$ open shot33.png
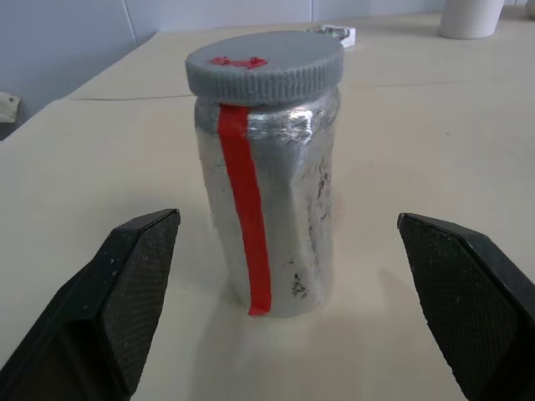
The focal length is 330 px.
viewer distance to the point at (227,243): 12 cm.
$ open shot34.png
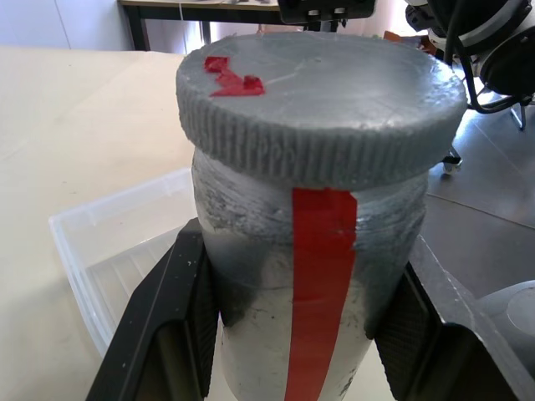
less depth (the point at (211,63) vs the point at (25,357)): The point at (211,63).
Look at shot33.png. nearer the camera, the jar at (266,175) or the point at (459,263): The point at (459,263).
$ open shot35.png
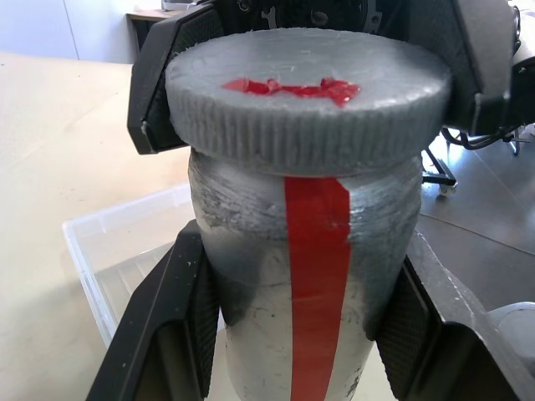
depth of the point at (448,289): 6 cm.
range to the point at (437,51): 6 cm.
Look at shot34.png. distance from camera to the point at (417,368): 6 cm.
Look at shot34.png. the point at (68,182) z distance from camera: 30 cm.
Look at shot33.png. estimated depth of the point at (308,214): 11 cm.
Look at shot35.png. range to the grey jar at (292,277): 6 cm.
